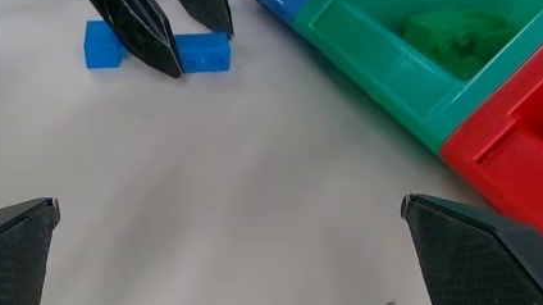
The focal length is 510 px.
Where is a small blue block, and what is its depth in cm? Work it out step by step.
Position in the image: (104, 50)
Edge pixels: (83, 45), (119, 43)
Size in pixels = √((119 - 83)² + (45 - 43)²) = 36 px
True size ≈ 2.0 cm
Depth = focal length · true size / size in pixels = 510 · 2.0 / 36 = 28.3 cm
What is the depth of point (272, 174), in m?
0.229
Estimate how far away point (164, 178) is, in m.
0.225
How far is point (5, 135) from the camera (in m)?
0.244
